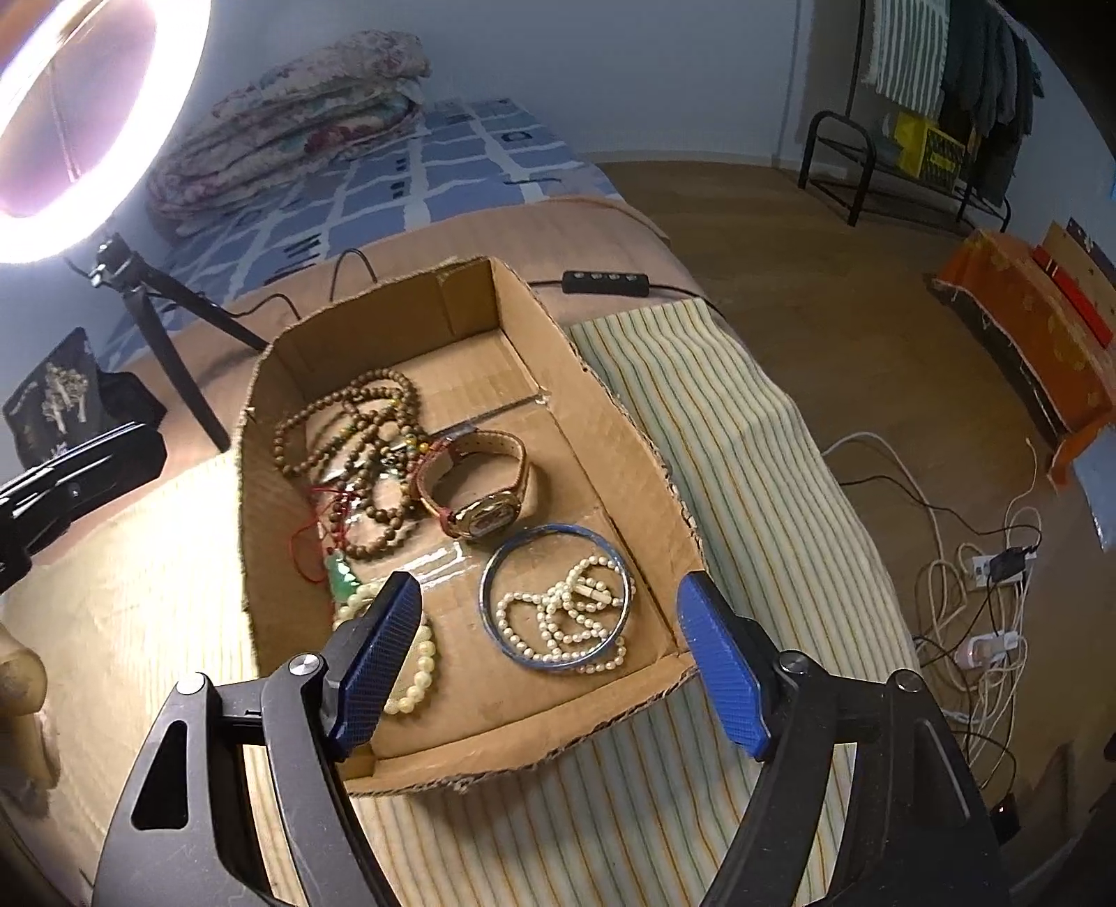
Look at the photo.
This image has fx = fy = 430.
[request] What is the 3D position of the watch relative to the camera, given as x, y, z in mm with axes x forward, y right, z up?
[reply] (203, -26, -23)
